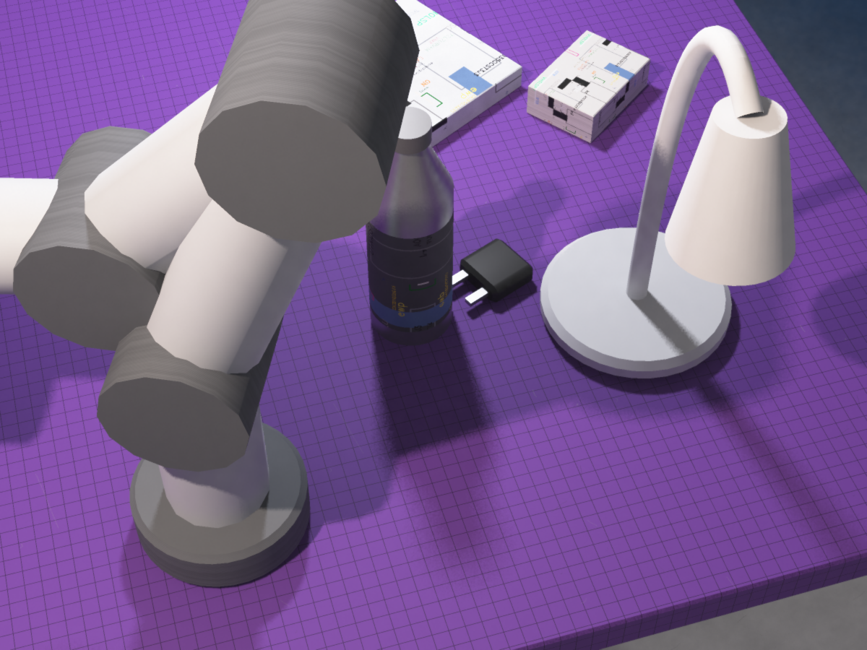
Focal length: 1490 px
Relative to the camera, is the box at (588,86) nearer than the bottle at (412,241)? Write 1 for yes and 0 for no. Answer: 0
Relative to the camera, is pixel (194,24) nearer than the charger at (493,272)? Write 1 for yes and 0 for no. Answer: 0
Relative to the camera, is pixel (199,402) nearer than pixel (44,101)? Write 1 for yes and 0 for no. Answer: 1
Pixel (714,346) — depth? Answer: Looks like 103.8 cm.
